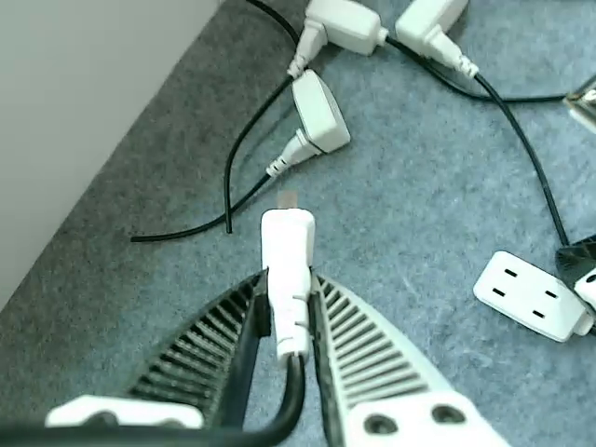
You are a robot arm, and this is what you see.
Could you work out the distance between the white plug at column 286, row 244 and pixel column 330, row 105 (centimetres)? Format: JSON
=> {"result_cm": 16.5}
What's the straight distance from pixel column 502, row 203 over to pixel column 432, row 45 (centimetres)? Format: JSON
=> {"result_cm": 10.4}
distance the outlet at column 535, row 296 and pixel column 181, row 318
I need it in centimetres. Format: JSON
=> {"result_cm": 23.2}
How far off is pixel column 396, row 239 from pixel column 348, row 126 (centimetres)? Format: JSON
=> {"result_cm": 8.5}
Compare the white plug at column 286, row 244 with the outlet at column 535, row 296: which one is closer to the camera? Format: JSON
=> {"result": "white plug"}
